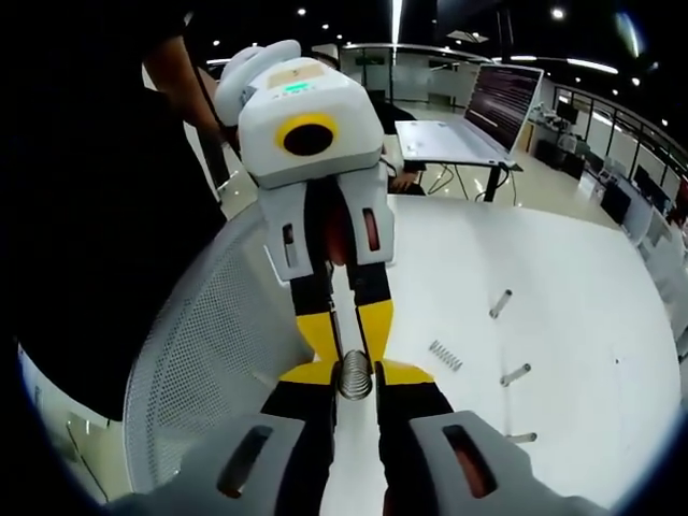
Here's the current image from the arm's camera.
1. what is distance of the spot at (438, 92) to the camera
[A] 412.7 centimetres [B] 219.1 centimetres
A
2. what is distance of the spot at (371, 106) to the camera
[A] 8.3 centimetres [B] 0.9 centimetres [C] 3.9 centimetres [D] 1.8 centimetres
A
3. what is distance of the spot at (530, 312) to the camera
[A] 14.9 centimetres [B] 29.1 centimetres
B
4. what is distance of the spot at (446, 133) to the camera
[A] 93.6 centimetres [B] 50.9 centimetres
B
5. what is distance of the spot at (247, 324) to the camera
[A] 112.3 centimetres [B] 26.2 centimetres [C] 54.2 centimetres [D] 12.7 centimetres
B
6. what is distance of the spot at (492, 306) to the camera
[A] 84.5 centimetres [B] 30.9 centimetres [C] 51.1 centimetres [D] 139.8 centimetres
B
